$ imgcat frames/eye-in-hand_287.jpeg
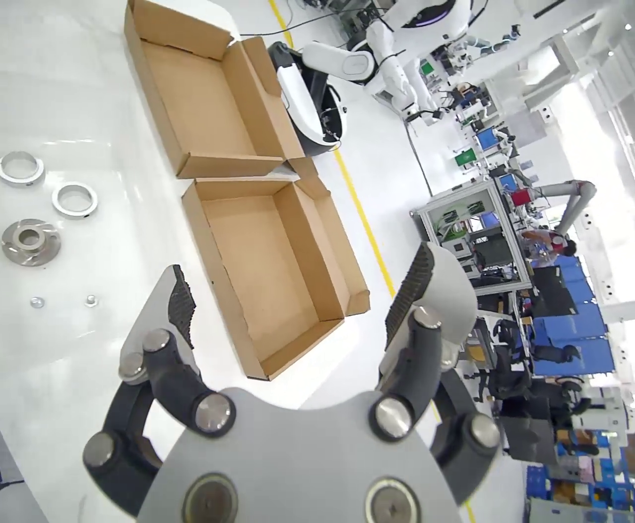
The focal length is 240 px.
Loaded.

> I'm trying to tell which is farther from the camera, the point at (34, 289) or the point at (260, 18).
the point at (260, 18)
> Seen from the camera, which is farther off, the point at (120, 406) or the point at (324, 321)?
the point at (324, 321)
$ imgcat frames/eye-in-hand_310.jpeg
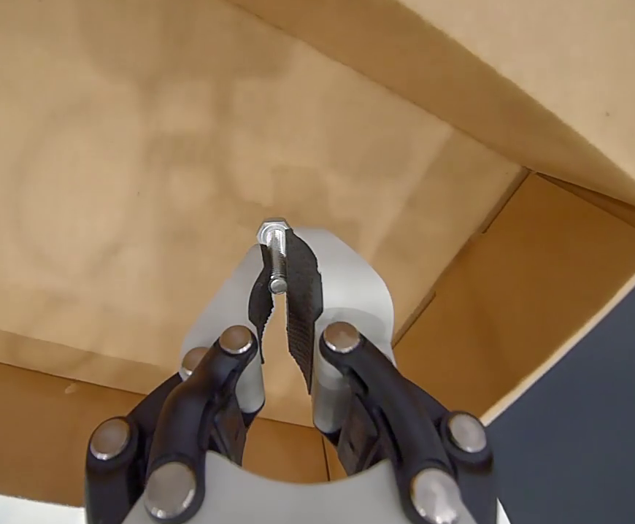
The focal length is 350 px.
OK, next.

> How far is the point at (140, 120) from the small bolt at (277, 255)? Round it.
~7 cm
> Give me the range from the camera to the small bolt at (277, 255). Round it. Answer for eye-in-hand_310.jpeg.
~13 cm
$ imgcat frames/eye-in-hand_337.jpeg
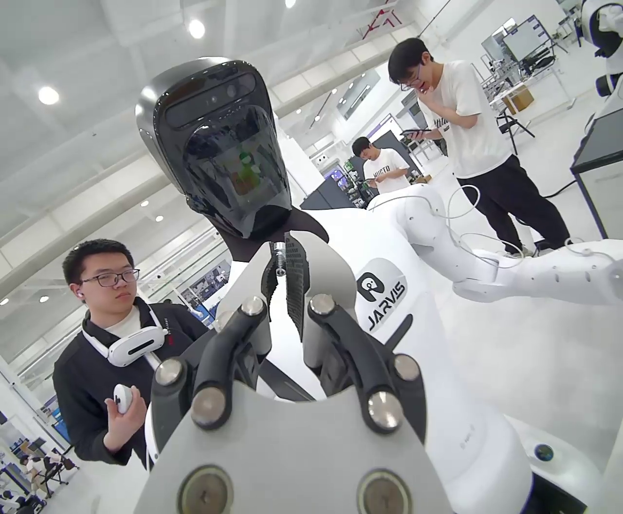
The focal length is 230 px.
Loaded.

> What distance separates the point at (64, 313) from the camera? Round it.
~502 cm
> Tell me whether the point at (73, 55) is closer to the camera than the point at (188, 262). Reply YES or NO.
YES
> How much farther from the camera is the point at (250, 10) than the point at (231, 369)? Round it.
~326 cm
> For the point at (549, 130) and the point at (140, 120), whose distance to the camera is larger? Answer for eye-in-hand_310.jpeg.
the point at (140, 120)
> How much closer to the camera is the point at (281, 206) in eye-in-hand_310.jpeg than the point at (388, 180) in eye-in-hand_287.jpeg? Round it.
261 cm
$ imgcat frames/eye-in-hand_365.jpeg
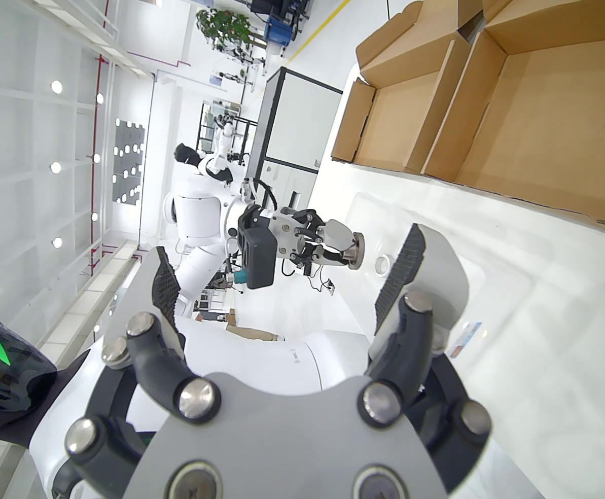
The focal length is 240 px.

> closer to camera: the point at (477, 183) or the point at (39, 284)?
the point at (477, 183)
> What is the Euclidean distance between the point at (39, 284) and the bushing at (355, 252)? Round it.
~607 cm
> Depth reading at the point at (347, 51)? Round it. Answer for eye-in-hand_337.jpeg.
~538 cm
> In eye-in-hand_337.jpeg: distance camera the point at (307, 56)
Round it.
~497 cm
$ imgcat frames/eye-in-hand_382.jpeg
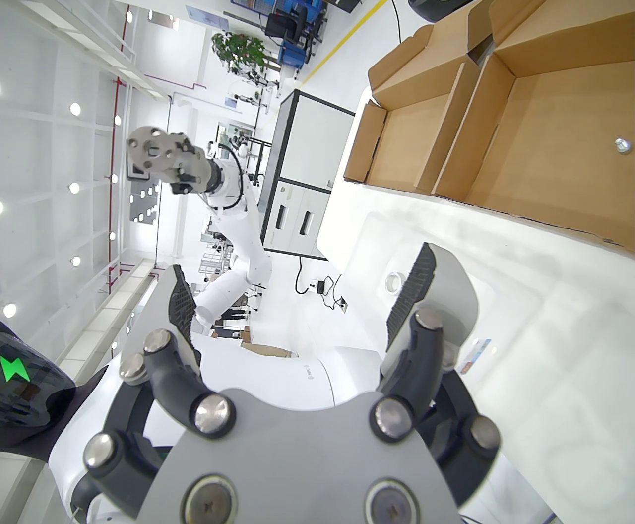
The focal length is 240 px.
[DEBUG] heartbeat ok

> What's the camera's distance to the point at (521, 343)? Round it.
~28 cm
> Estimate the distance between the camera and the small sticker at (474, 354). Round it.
~33 cm
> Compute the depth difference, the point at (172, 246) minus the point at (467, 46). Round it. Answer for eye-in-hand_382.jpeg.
~574 cm
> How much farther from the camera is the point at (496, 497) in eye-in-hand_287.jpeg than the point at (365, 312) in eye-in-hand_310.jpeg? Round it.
251 cm
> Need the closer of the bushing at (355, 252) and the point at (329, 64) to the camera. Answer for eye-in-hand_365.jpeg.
the bushing at (355, 252)
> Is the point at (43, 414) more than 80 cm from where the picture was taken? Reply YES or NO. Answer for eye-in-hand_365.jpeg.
NO
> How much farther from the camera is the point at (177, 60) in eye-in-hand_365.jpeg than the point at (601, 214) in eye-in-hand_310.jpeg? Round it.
475 cm
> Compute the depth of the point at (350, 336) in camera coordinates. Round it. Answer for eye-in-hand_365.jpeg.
~58 cm
